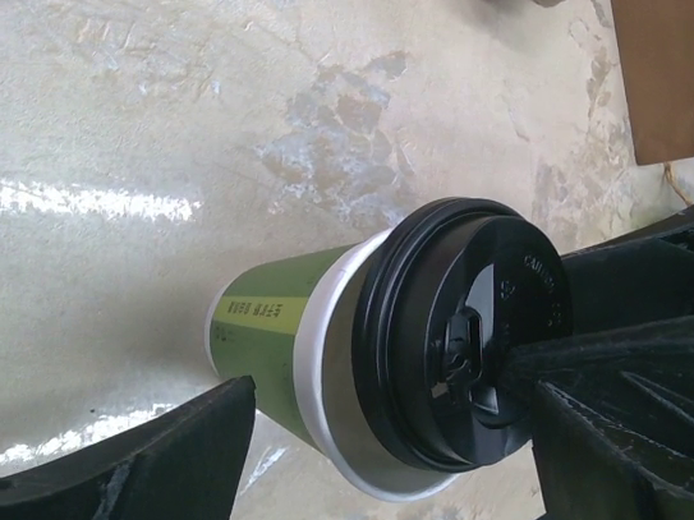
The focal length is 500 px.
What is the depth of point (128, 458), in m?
0.086
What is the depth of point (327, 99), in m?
0.254
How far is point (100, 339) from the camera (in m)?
0.190
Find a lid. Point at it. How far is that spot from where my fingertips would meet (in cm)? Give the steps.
Where the fingertips would meet: at (389, 393), depth ≈ 14.8 cm
Lid: at (467, 284), depth ≈ 13.7 cm
Ahead = object depth − fingertip depth = 13.7 − 14.8 = -1.1 cm
Right of the fingertips ≈ 2.2 cm
Down from the fingertips ≈ -3.2 cm
Distance = √(ahead² + right² + down²) = √((-1.1)² + 2.2² + (-3.2)²) = 4.0 cm
